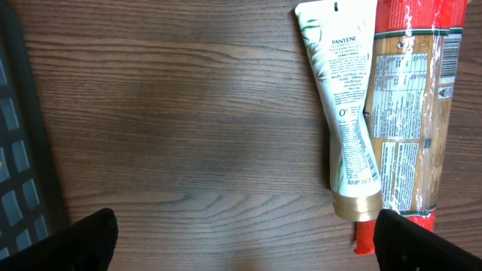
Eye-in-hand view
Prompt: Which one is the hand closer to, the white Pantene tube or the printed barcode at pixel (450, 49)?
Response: white Pantene tube

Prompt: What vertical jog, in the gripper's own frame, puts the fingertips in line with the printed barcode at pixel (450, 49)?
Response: 4.6 cm up

